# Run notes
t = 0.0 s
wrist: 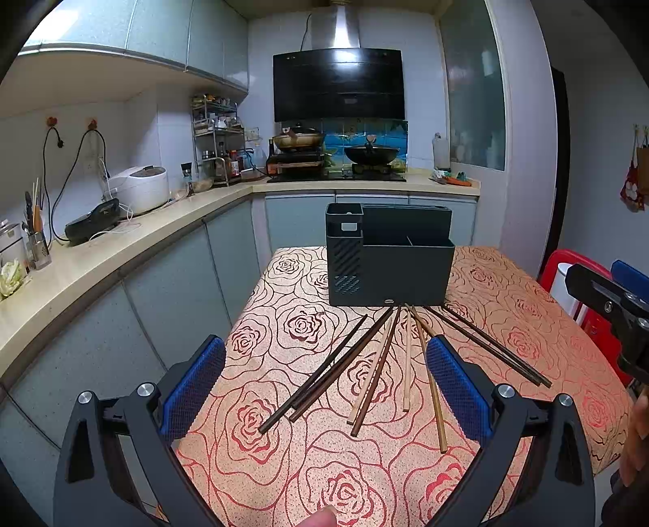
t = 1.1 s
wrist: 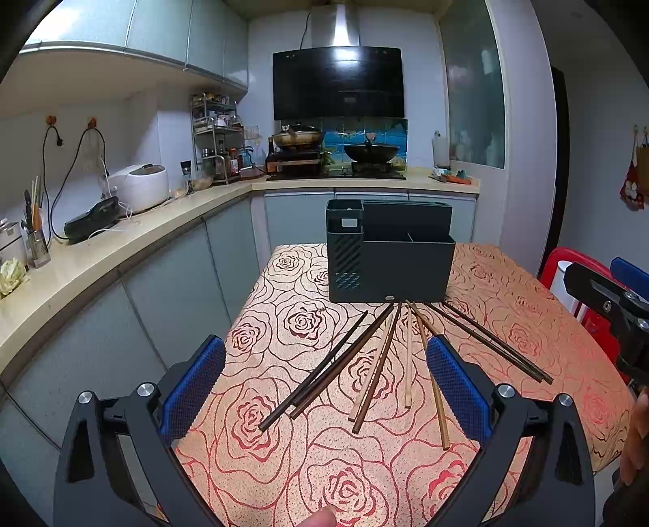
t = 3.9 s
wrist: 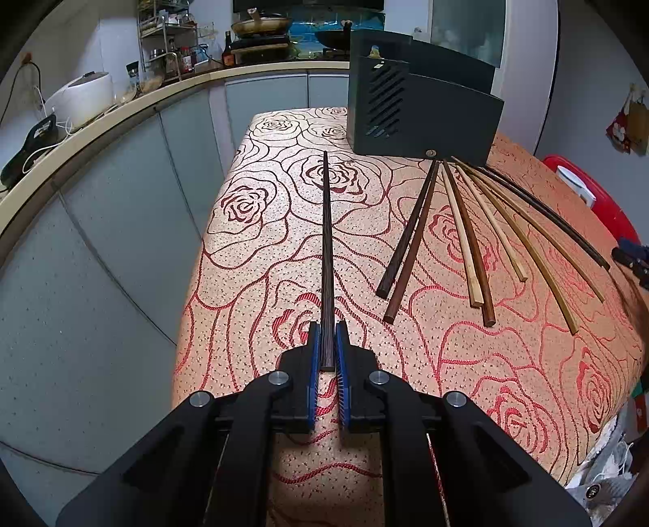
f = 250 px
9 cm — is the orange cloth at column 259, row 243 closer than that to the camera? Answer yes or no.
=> No
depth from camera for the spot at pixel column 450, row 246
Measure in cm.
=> I'd estimate 17.8 cm.
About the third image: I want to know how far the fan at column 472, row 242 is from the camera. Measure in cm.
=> Approximately 17.6 cm.
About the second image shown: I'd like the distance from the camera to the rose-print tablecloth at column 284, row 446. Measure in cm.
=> Around 20.1 cm.
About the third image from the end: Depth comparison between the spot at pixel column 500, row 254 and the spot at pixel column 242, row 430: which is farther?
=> The spot at pixel column 500, row 254 is further.
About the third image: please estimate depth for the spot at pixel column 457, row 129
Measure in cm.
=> That's 25.4 cm.
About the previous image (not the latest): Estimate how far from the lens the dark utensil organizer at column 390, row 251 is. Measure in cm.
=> That's 37.5 cm.
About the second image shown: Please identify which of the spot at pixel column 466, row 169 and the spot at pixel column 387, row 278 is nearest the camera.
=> The spot at pixel column 387, row 278.
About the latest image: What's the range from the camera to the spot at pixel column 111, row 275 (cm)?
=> I'd estimate 39.8 cm.
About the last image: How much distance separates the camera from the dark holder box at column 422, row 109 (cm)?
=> 23.7 cm from the camera.
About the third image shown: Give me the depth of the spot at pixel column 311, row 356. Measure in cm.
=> It's 9.1 cm away.
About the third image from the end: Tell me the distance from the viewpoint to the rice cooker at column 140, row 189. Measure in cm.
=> The rice cooker at column 140, row 189 sits about 78.5 cm away.
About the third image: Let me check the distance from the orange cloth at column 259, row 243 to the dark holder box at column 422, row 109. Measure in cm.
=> That's roughly 24.4 cm.
